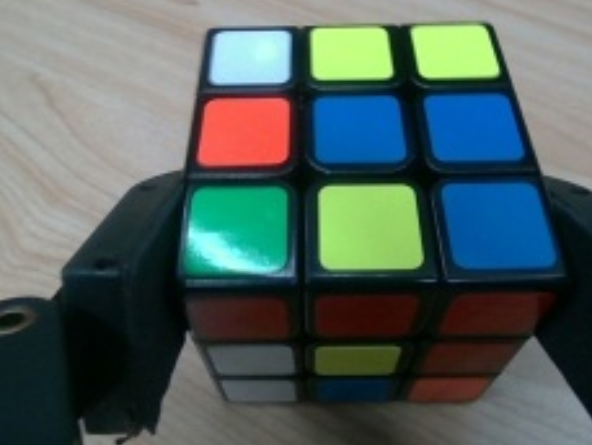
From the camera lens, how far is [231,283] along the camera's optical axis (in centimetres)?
7.0

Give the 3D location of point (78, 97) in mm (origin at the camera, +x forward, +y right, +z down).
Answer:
(177, -69, -40)

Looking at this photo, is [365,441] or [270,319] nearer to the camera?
[270,319]

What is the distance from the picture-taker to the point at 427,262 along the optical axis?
0.233 feet

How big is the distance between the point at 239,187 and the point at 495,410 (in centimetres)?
8.0

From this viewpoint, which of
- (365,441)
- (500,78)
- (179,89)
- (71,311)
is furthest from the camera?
(179,89)

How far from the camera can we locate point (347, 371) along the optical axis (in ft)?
0.308

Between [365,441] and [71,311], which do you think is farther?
[365,441]

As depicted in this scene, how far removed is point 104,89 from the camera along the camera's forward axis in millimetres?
179

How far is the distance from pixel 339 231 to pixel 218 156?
0.021 meters

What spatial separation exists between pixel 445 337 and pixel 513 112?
0.115 feet

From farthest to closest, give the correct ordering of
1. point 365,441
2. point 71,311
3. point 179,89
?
point 179,89 > point 365,441 > point 71,311

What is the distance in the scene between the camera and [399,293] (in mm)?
71

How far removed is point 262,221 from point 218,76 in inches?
1.11

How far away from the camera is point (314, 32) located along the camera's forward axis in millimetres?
95

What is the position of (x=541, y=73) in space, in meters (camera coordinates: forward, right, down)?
(0.175, 0.078, -0.047)

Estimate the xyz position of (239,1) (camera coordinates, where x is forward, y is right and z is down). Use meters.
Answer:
(0.201, -0.021, -0.081)

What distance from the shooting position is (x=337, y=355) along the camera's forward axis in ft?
0.289

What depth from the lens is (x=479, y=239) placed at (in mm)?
73

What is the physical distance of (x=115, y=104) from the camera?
17.5cm

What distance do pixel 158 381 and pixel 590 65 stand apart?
0.548 feet

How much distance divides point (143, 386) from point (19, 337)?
0.052 feet

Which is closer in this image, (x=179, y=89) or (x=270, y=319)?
(x=270, y=319)
